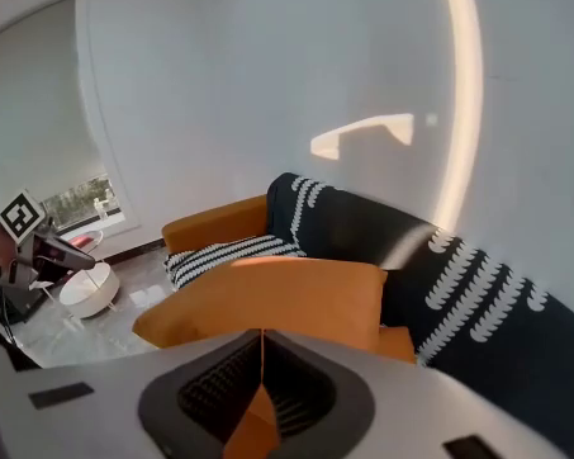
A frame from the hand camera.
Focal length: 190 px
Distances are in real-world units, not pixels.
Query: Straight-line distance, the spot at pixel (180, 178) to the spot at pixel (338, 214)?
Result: Straight line: 52.7 inches.
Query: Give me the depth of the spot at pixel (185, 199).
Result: Close to 58.7 inches.
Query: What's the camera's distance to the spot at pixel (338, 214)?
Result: I'd estimate 25.8 inches.
